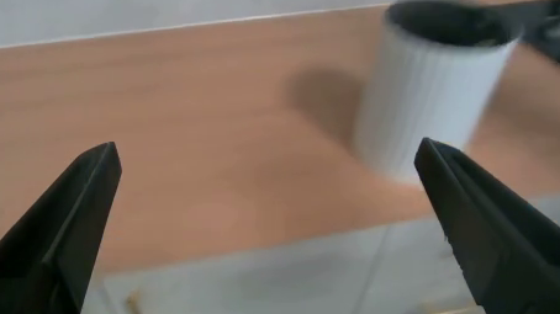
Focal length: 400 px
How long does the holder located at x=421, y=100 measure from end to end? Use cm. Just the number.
22.9
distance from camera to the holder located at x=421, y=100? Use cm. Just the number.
44.6
